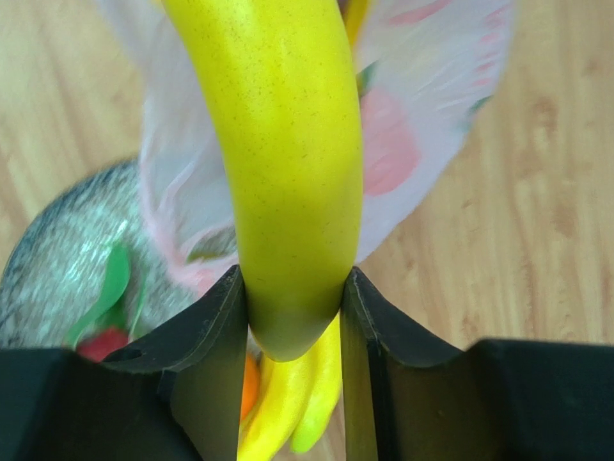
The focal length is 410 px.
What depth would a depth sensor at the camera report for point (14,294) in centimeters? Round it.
29 centimetres
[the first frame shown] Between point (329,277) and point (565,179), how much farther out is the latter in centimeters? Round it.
33 centimetres
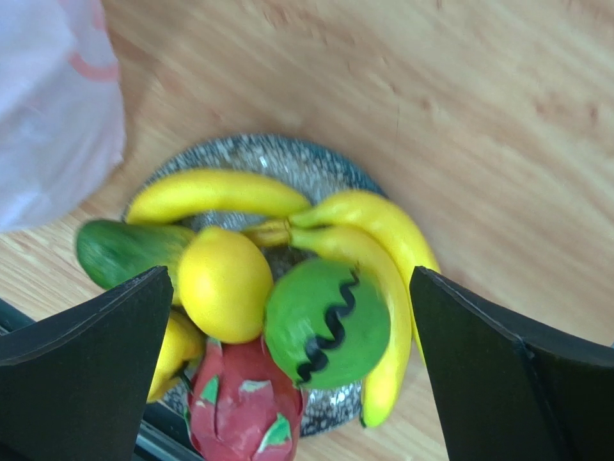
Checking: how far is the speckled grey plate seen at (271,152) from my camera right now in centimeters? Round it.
35 centimetres
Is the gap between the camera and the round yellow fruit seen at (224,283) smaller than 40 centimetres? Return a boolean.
True
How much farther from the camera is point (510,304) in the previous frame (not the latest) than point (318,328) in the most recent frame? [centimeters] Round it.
23 centimetres
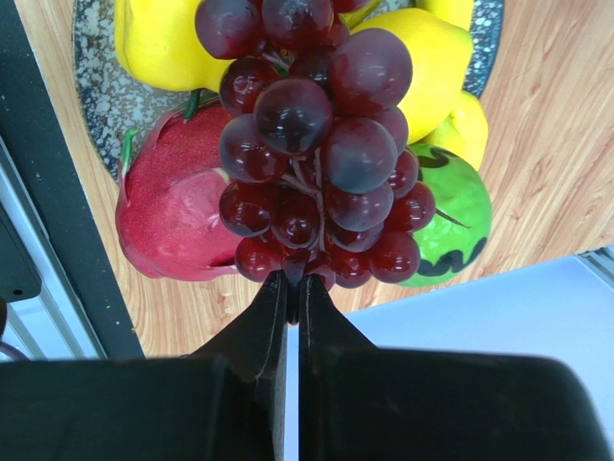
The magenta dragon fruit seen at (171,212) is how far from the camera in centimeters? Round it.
20 centimetres
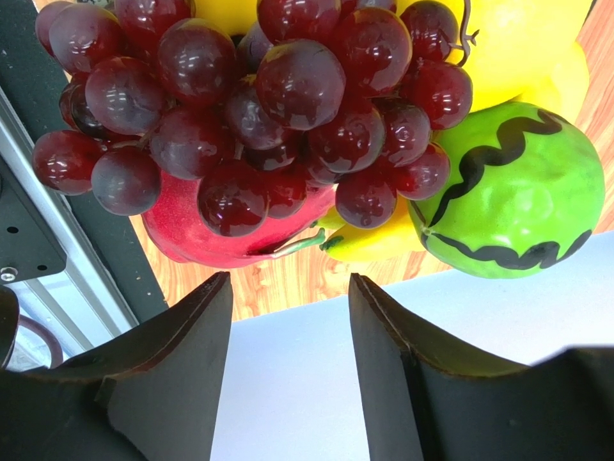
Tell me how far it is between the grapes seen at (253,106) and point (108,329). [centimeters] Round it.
34 centimetres
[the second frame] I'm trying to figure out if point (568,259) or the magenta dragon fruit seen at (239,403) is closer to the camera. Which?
The magenta dragon fruit seen at (239,403)
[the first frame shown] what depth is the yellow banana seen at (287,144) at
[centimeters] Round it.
9 centimetres
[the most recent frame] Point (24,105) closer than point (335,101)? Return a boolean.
False
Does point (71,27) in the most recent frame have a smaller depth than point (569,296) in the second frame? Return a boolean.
True
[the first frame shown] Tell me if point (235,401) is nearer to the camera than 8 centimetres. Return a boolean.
False
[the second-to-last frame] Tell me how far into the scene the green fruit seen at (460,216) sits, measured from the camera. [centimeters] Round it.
20 centimetres
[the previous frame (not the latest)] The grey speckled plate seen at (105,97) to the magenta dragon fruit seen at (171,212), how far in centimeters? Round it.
8 centimetres
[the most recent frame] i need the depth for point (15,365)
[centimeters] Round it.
36 centimetres
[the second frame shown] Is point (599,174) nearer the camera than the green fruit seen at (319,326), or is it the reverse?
The green fruit seen at (319,326)
